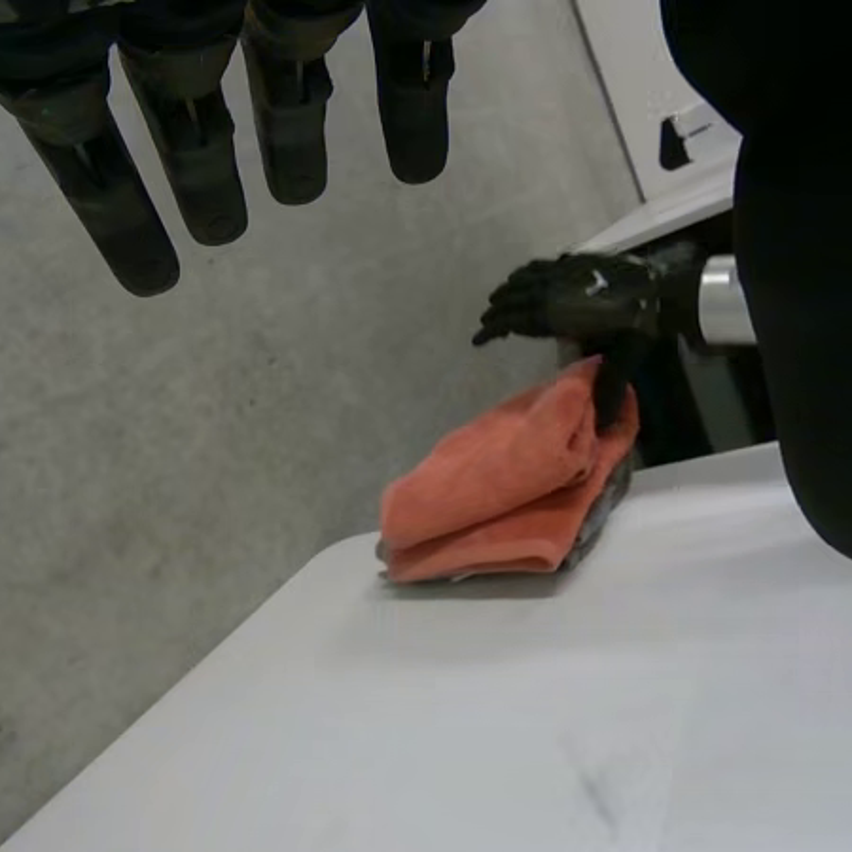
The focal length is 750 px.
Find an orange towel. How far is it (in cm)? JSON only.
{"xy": [497, 502], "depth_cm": 59.7}
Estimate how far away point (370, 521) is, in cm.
106.6
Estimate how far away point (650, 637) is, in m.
0.48
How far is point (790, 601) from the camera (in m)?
0.45
